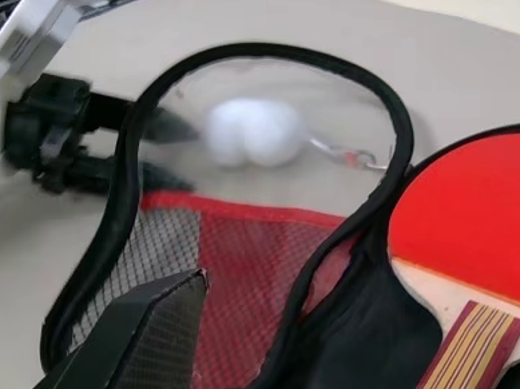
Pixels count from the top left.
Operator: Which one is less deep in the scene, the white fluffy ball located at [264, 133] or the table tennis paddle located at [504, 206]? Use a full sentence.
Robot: Out of the white fluffy ball located at [264, 133] and the table tennis paddle located at [504, 206], closest to the camera is the table tennis paddle.
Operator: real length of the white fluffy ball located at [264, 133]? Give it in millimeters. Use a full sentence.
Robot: Based on the photo, the length of the white fluffy ball located at [264, 133] is estimated at 65 millimeters.
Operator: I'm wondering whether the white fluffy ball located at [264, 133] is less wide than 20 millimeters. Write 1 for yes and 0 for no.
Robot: 0
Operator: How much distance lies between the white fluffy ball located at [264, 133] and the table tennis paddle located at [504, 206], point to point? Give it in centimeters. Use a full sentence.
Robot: The Euclidean distance from the white fluffy ball located at [264, 133] to the table tennis paddle located at [504, 206] measures 15.0 centimeters.
